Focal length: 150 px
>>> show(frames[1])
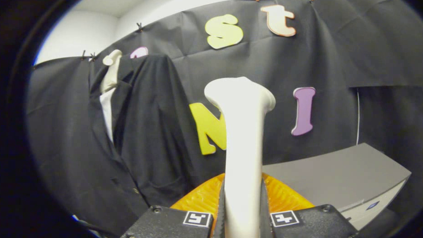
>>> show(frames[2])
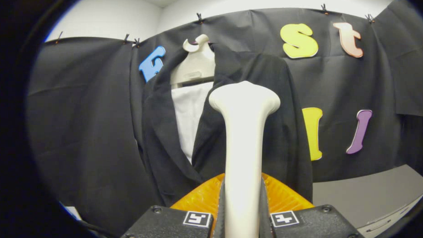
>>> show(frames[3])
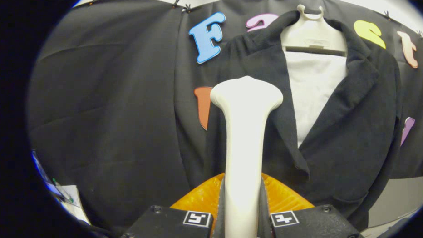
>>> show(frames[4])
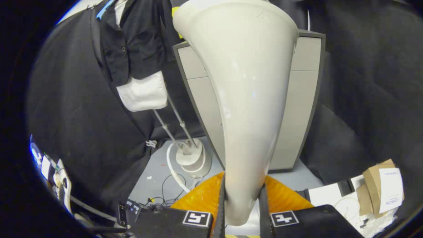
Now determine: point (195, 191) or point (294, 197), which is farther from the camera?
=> Point (195, 191).
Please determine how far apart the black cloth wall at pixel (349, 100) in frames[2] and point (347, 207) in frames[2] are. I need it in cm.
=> Looks like 59.5 cm.
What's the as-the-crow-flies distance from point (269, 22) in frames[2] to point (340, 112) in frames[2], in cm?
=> It's about 68.6 cm.
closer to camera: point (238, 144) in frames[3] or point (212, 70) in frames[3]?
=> Point (238, 144) in frames[3] is in front.
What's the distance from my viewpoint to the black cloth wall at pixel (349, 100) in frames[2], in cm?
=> 47.6 cm or so.
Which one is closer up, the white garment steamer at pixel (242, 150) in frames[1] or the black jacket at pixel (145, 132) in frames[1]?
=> The white garment steamer, I think.
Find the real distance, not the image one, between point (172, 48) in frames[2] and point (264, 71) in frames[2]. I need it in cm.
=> That's roughly 82.7 cm.
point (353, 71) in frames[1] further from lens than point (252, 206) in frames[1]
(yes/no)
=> yes
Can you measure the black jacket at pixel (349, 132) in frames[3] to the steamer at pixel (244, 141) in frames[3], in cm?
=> I'd say 19.2 cm.
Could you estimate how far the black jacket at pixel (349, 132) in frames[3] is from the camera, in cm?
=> Maybe 15.5 cm.
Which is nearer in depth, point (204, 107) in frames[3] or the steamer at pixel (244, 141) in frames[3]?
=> The steamer at pixel (244, 141) in frames[3] is closer to the camera.
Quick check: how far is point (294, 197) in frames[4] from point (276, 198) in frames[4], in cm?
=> Somewhere around 1.4 cm.
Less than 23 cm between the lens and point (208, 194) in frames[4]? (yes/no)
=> yes
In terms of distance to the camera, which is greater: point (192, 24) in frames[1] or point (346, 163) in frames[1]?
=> Point (192, 24) in frames[1] is the farther one.
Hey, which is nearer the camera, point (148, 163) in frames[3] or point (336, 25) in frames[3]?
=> Point (336, 25) in frames[3] is in front.
